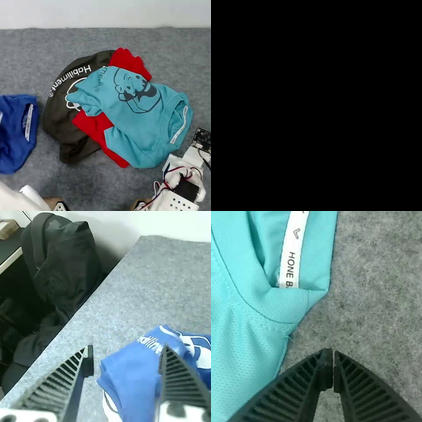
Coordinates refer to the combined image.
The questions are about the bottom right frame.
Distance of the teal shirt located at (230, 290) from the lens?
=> approximately 0.136 meters
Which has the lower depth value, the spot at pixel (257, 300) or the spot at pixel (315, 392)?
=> the spot at pixel (315, 392)
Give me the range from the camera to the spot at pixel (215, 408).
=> approximately 0.128 meters
